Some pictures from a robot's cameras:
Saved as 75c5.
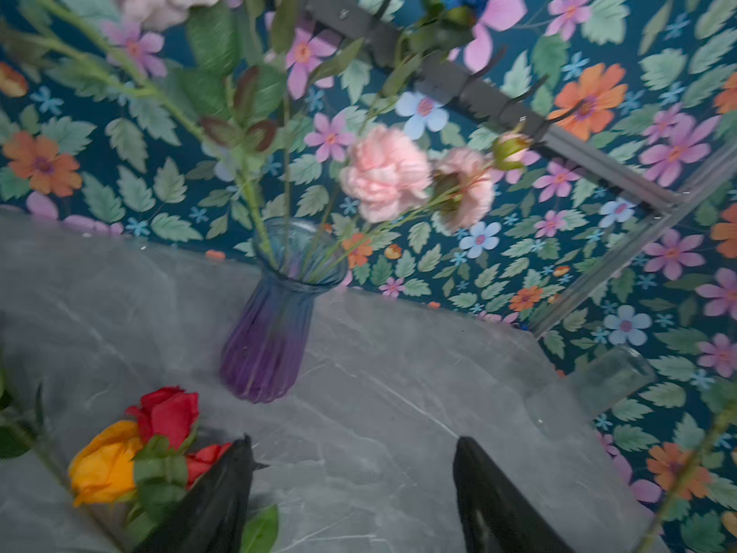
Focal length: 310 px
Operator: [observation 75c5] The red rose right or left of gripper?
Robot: left
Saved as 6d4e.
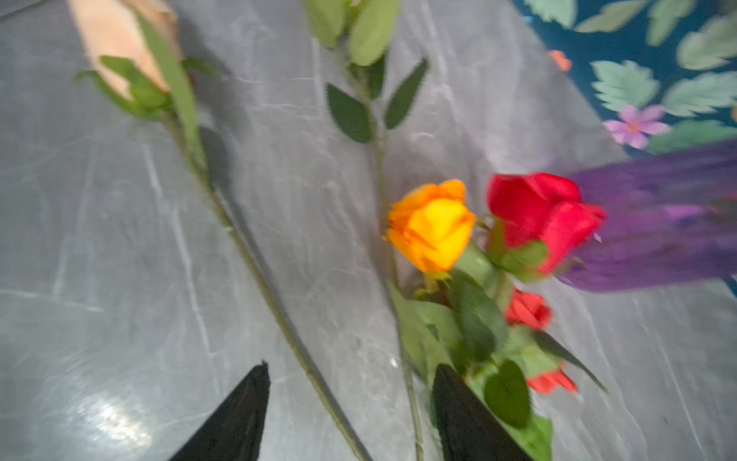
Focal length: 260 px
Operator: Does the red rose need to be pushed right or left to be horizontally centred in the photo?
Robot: left
